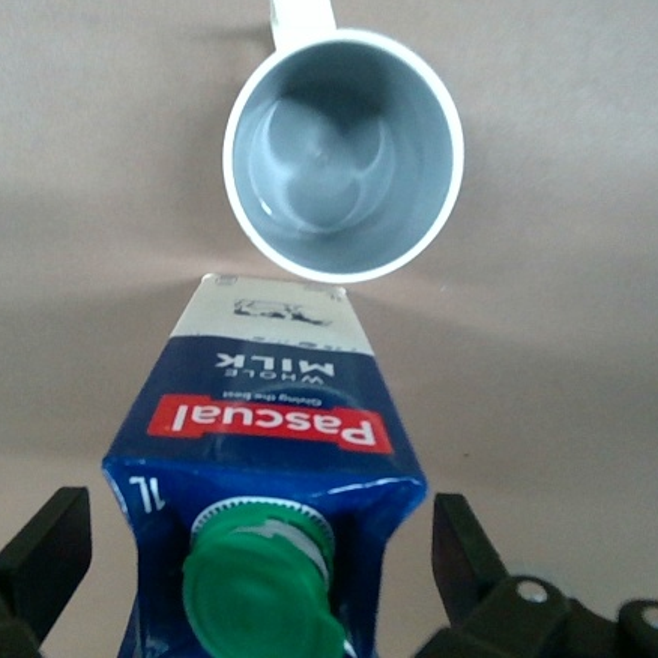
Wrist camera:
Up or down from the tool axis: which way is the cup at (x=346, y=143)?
Up.
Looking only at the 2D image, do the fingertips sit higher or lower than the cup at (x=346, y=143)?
Lower.
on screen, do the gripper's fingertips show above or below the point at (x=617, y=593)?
Above.
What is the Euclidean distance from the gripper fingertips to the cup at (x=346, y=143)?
About 7.4 in.
